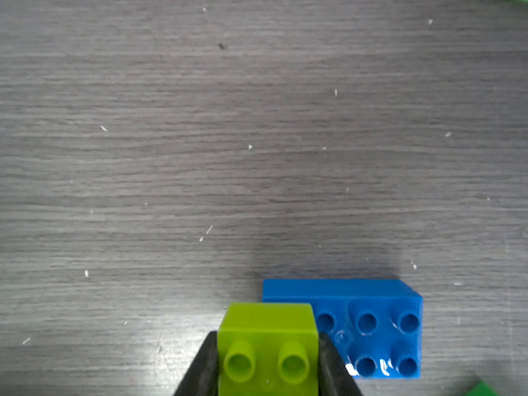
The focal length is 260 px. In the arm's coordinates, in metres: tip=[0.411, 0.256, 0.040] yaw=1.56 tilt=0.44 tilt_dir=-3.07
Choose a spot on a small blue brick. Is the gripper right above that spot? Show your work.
Small blue brick: at (369, 313)
Spot straight below the gripper: (277, 344)
Offset right in the image ≈ 0.035 m
Offset up in the image ≈ 0.009 m
Image right, in the arm's axes = (cos(yaw), sin(yaw)) = (cos(1.56), sin(1.56)) = (0.011, 1.000)
Image up, in the arm's axes = (-sin(yaw), cos(yaw)) = (-1.000, 0.011)
Move = offset right · image right + offset up · image up = 0.035 · (0.011, 1.000) + 0.009 · (-1.000, 0.011) = (-0.009, 0.035) m
Target = tip + move = (0.411, 0.256) + (-0.009, 0.035) = (0.402, 0.291) m
Distance to move = √((-0.009)² + 0.035²) = 0.036 m
Lined up (within 0.02 m)? 0.036 ≥ 0.02, so no
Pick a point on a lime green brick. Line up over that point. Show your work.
Lime green brick: at (269, 337)
Spot straight below the gripper: (277, 344)
Offset right in the image ≈ -0.002 m
Offset up in the image ≈ 0.012 m
Image right, in the arm's axes = (cos(yaw), sin(yaw)) = (cos(1.56), sin(1.56)) = (0.011, 1.000)
Image up, in the arm's axes = (-sin(yaw), cos(yaw)) = (-1.000, 0.011)
Move = offset right · image right + offset up · image up = -0.002 · (0.011, 1.000) + 0.012 · (-1.000, 0.011) = (-0.012, -0.002) m
Target = tip + move = (0.411, 0.256) + (-0.012, -0.002) = (0.399, 0.254) m
Distance to move = √((-0.012)² + (-0.002)²) = 0.012 m
Lined up already (within 0.02 m)? 0.012 < 0.02, so yes
